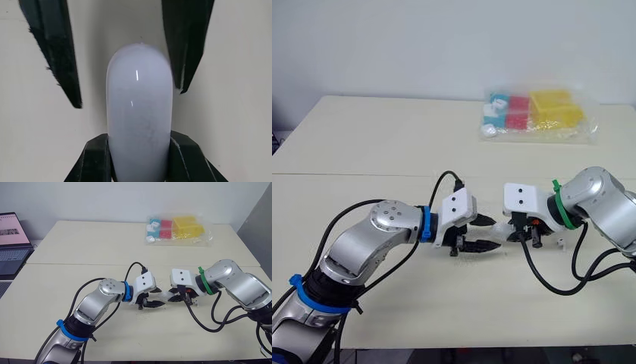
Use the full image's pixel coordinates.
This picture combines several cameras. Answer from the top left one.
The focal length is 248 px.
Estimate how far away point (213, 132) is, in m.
0.18
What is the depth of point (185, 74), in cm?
9.0
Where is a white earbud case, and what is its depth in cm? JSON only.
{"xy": [139, 121], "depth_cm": 7.3}
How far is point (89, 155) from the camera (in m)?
0.07
